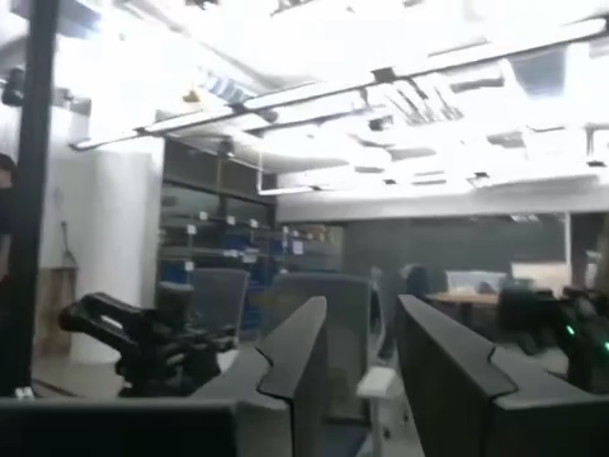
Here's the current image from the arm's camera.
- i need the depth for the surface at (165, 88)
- Roughly 336.3 centimetres
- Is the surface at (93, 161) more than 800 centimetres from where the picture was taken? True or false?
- False
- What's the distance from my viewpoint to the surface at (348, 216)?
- Roughly 449.9 centimetres
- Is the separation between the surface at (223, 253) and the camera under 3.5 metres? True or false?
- False
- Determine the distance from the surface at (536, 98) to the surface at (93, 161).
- Roughly 380.8 centimetres
